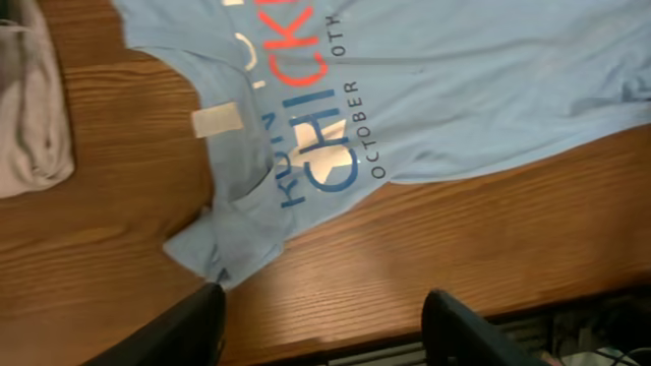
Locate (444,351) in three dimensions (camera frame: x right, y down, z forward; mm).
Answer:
(29, 42, 83)

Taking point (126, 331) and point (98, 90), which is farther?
point (126, 331)

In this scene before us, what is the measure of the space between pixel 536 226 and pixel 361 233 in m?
0.235

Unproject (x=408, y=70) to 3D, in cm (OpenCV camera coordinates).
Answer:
(8.8, -12.5, 36.1)

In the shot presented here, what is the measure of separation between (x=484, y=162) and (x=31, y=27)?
18.89 inches

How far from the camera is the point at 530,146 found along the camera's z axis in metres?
0.403

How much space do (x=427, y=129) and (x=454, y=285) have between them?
0.207 m

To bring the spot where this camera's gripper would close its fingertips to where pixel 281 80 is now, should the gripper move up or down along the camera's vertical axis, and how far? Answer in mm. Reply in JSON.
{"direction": "up", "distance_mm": 141}

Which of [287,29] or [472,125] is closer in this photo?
[287,29]

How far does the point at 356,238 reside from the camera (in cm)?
39.4

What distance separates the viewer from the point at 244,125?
0.347 metres

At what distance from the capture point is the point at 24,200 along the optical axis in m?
0.330

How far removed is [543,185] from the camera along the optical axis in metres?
0.417

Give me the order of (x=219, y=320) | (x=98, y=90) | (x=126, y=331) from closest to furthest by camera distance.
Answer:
(x=219, y=320) → (x=98, y=90) → (x=126, y=331)

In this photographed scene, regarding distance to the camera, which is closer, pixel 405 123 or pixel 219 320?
pixel 219 320

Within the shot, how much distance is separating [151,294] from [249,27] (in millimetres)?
308

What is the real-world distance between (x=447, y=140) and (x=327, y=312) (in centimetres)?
25.3

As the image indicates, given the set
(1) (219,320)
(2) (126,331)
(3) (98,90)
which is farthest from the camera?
(2) (126,331)

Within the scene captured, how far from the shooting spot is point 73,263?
1.151ft

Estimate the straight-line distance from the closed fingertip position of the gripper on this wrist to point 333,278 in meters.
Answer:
0.316

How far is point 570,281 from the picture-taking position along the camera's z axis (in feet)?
1.496

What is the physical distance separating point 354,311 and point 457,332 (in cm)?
36.4

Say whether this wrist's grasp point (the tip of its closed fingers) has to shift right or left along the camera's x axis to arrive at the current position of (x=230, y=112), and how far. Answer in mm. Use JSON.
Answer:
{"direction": "left", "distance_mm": 100}

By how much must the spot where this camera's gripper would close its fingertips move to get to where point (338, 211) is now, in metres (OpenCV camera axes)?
(0.013, -0.002, 0.288)

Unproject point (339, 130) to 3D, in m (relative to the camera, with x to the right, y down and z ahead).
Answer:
(0.013, -0.059, 0.364)

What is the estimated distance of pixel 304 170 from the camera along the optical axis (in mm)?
367

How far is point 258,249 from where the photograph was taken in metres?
0.378
